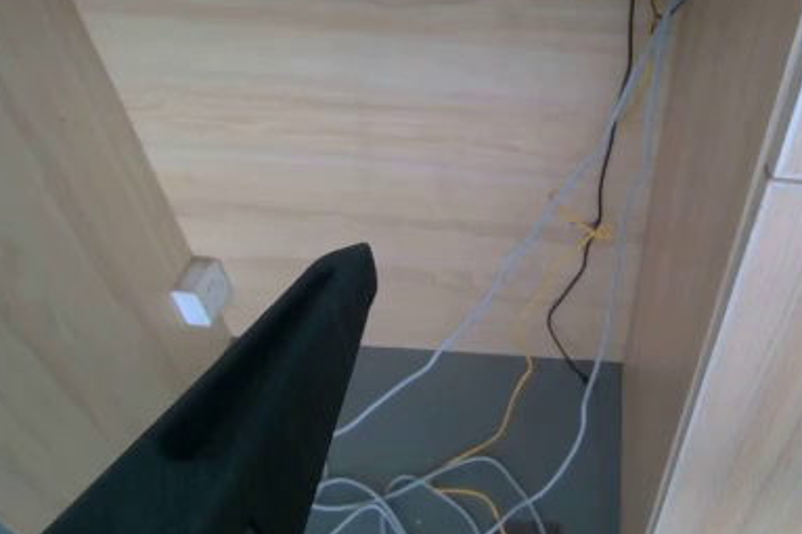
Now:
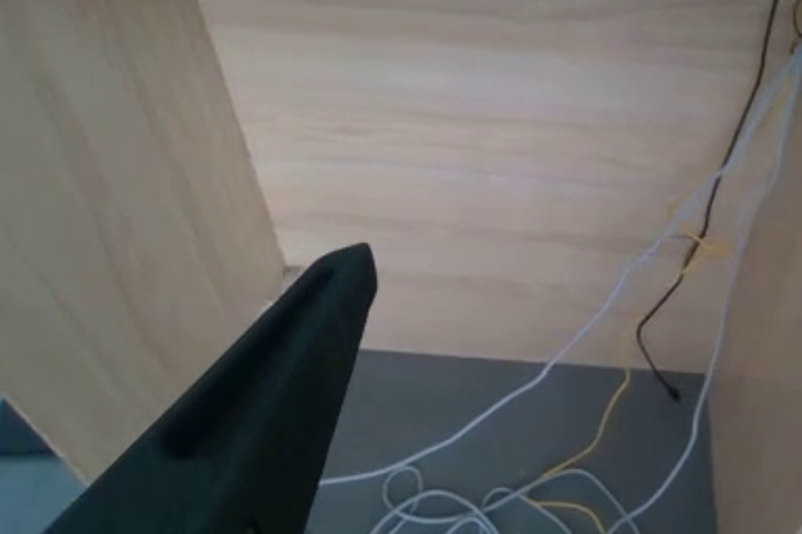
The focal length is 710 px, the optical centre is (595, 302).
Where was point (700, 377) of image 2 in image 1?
[615, 366]
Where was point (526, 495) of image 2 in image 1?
[429, 482]
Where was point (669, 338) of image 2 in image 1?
[578, 325]
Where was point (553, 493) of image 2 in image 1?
[456, 480]
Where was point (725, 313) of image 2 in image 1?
[632, 300]
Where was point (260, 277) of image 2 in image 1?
[160, 266]
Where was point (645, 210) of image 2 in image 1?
[540, 196]
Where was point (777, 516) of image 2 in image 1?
[645, 499]
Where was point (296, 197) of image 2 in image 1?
[192, 186]
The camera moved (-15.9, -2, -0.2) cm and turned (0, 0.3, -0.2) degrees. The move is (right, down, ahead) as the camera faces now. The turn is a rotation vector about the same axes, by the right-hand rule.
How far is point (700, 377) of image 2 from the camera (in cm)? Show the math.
Match in image 1: (615, 366)
Lens distortion: small
Corrected for the turn = (615, 366) rotated by (0, -0.3, 0.2) degrees = (611, 366)
Parallax in x = 611 - 700 = -89 px
Pixels from centre = 611 - 595 = 16 px
Depth = (focal length · move right - pixels from centre · move ahead) / parallax = (710 · (-15.9) - 16 · (-0.2)) / (-89) = (-11289 - (-3.2)) / (-89) = -11285.8 / (-89) = 126.8 cm
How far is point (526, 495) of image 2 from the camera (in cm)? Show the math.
Match in image 1: (429, 482)
Lens distortion: small
Corrected for the turn = (429, 482) rotated by (0, -0.3, 0.2) degrees = (424, 482)
Parallax in x = 424 - 526 = -102 px
Pixels from centre = 424 - 595 = -171 px
Depth = (focal length · move right - pixels from centre · move ahead) / parallax = (710 · (-15.9) - (-171) · (-0.2)) / (-102) = (-11289 - 34.2) / (-102) = -11323.2 / (-102) = 111.0 cm
